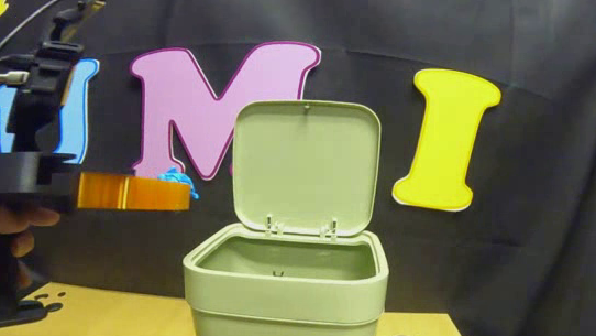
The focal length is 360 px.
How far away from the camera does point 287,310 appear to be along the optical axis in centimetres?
26.4

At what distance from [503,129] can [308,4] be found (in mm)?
421

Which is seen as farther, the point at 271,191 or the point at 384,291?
the point at 271,191

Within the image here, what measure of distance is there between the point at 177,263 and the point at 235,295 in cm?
48.1

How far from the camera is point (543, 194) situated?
0.576 metres

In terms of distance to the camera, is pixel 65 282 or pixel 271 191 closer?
pixel 271 191

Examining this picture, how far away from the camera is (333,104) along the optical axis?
0.445 m

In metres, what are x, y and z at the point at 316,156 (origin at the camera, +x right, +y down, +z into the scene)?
(0.023, -0.017, 0.457)

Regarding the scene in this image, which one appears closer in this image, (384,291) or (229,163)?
(384,291)

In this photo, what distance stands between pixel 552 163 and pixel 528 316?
39.8 cm

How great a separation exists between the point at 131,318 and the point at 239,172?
460 millimetres

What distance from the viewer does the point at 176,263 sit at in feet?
2.280

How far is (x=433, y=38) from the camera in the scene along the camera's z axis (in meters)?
0.555

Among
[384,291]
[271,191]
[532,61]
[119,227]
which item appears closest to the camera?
[384,291]

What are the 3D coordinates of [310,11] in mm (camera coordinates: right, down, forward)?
(13, -320, 572)

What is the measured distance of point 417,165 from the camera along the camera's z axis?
0.600 m

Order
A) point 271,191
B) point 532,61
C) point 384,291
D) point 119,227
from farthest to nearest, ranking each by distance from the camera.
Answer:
point 119,227
point 532,61
point 271,191
point 384,291

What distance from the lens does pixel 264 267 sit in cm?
48.8

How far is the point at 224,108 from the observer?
0.610m

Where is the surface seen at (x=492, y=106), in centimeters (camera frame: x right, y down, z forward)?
(33.2, -14.7, 56.0)

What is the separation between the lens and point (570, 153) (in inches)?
21.63

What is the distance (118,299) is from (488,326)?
0.885 m

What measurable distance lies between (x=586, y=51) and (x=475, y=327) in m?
0.755
